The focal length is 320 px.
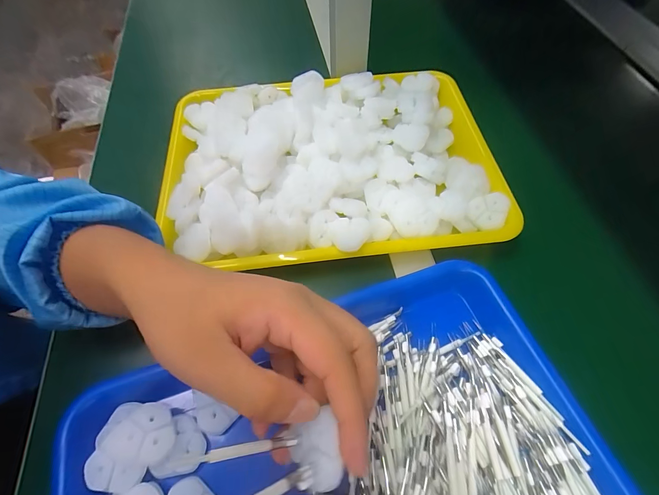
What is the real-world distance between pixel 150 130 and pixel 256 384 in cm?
64.6

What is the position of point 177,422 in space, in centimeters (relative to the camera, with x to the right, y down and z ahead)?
(-10.7, 12.4, 22.9)

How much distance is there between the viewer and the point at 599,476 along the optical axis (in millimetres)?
207

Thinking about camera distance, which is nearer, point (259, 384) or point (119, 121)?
point (259, 384)

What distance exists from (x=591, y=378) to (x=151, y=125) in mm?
1374

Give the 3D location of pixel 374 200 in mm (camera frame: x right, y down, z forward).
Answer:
(43, -44, 307)

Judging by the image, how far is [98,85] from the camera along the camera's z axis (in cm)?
72.6

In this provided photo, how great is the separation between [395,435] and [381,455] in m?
0.016

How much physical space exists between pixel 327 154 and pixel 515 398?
24.7 cm

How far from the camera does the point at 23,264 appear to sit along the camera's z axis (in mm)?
203

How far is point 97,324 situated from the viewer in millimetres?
238

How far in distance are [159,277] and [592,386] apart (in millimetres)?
1288

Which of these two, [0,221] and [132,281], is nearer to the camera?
[132,281]

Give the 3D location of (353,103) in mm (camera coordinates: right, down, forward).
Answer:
(26, -157, 355)

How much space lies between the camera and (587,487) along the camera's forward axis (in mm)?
195

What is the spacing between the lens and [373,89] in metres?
0.354

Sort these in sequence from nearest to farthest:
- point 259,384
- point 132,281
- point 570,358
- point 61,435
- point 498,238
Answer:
1. point 259,384
2. point 132,281
3. point 61,435
4. point 498,238
5. point 570,358

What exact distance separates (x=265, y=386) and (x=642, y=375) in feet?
4.144

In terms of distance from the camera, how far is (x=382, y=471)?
207 mm

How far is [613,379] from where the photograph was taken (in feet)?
3.144

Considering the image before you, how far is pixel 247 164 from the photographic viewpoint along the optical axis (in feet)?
1.059

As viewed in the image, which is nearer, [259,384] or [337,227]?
[259,384]

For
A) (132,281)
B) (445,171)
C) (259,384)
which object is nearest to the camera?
(259,384)
